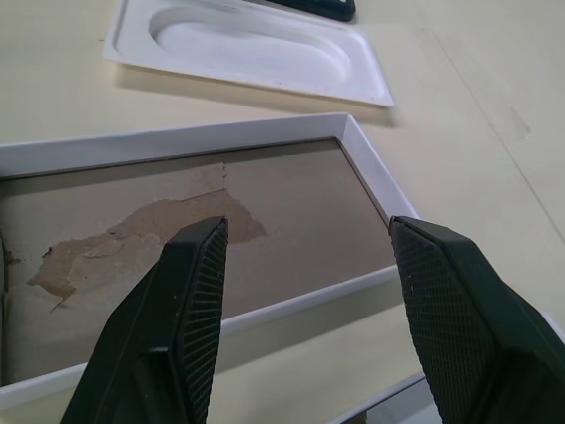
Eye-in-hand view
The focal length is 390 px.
Q: How far off is the surface at (139, 152) from the surface at (380, 81)? Answer in a sentence.
A: Between the surface at (380, 81) and the surface at (139, 152), the distance is 18.0 cm.
Q: What's the camera depth reading for the surface at (364, 206)? Answer in a sentence.
A: The depth of the surface at (364, 206) is 21.6 cm.
Q: Quick check: how far is the surface at (364, 206) from the surface at (374, 25)? Answer in a sentence.
A: From the surface at (364, 206) to the surface at (374, 25) it is 20.5 cm.
